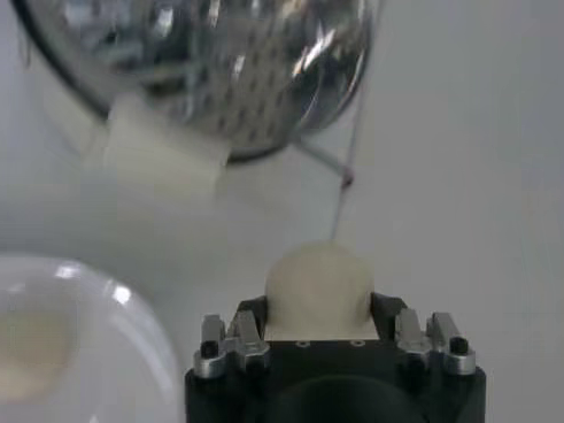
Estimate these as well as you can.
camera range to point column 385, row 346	15.5 centimetres
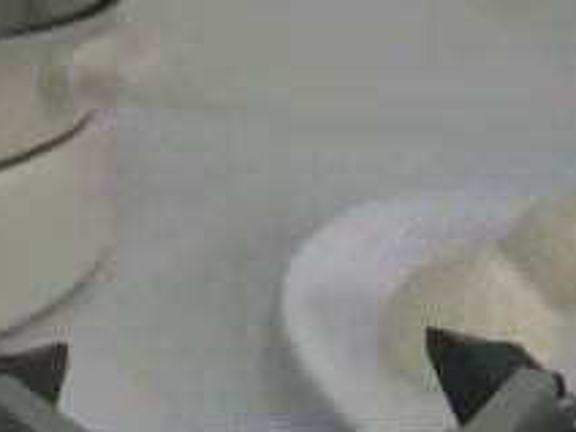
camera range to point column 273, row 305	51.7 centimetres
